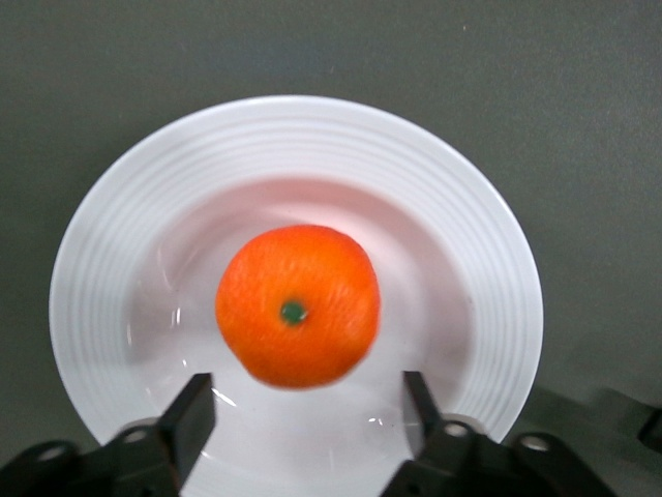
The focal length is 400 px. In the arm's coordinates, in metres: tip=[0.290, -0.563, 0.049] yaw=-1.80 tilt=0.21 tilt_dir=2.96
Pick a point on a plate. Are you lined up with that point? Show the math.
Plate: at (240, 170)
Spot straight below the gripper: (313, 342)
Offset right in the picture ≈ -0.026 m
Offset up in the picture ≈ 0.093 m
Picture right, in the arm's axes = (cos(yaw), sin(yaw)) = (cos(-1.80), sin(-1.80)) = (-0.227, -0.974)
Picture up, in the arm's axes = (-sin(yaw), cos(yaw)) = (0.974, -0.227)
Move = offset right × picture right + offset up × picture up = -0.026 × (-0.227, -0.974) + 0.093 × (0.974, -0.227) = (0.096, 0.004) m
New position = tip + move = (0.290, -0.563) + (0.096, 0.004) = (0.386, -0.559) m
Distance to move = √(0.096² + 0.004²) = 0.096 m
Lined up (within 0.02 m)? 0.096 ≥ 0.02, so no
